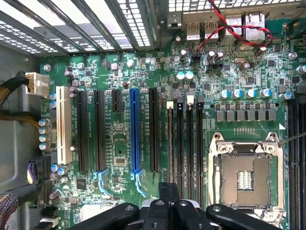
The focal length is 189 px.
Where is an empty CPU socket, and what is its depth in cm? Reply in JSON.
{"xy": [243, 180], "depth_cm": 20.1}
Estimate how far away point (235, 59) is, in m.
0.199
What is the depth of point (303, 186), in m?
0.189
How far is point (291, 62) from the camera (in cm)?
19.4
